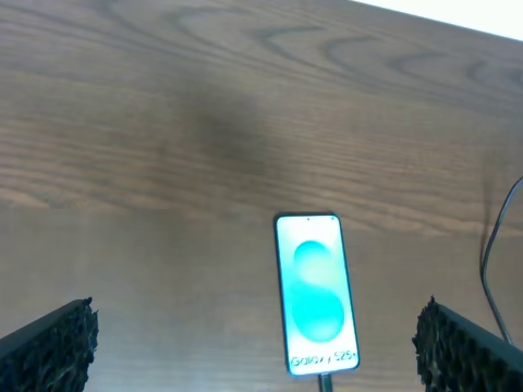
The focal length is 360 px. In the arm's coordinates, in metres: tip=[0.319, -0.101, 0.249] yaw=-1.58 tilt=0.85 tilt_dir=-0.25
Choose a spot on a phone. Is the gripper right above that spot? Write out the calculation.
Phone: at (320, 343)
Spot straight below the gripper: (183, 325)
Gap right in the picture ≈ 0.133 m
Gap up in the picture ≈ -0.015 m
Picture right, in the arm's axes = (cos(yaw), sin(yaw)) = (cos(-1.58), sin(-1.58)) = (-0.009, -1.000)
Picture up, in the arm's axes = (-sin(yaw), cos(yaw)) = (1.000, -0.009)
Move = gap right × picture right + gap up × picture up = 0.133 × (-0.009, -1.000) + (-0.015) × (1.000, -0.009) = (-0.016, -0.133) m
Goal = tip + move = (0.319, -0.101) + (-0.016, -0.133) = (0.303, -0.234) m
Distance to move = √((-0.016)² + (-0.133)²) = 0.134 m
Lined up (within 0.02 m)? 0.134 ≥ 0.02, so no
